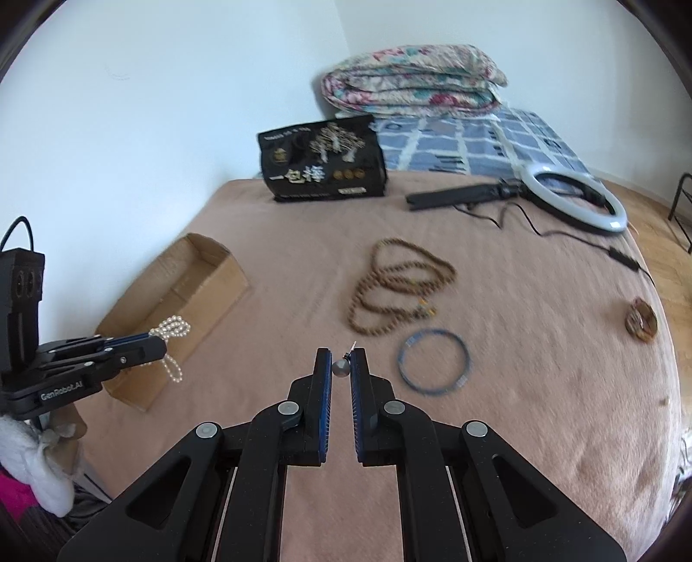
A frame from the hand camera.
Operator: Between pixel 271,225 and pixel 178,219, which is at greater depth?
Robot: pixel 178,219
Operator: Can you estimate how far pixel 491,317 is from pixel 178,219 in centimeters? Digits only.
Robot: 67.8
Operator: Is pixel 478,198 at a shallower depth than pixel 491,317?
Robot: no
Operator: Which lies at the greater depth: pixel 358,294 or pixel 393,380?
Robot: pixel 358,294
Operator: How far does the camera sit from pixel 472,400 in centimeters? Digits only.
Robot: 20.1
